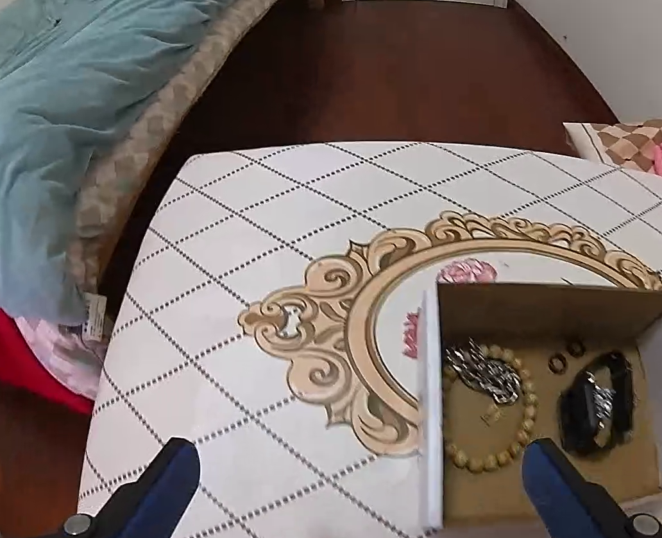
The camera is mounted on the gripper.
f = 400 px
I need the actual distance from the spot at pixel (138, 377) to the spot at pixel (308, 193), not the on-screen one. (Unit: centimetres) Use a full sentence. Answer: Between the spot at pixel (138, 377) and the spot at pixel (308, 193), the distance is 20.4 cm.
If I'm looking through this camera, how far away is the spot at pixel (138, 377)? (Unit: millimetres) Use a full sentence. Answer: The camera is separated from the spot at pixel (138, 377) by 258 mm.
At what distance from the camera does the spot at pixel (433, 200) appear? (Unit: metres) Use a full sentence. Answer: The range from the camera to the spot at pixel (433, 200) is 0.320 m.
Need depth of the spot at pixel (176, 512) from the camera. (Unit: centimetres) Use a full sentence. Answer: The z-distance from the camera to the spot at pixel (176, 512) is 8.5 cm.
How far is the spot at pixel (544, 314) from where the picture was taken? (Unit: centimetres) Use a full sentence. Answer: Along the camera's viewing axis, the spot at pixel (544, 314) is 20.7 cm out.
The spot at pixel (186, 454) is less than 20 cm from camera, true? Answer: yes
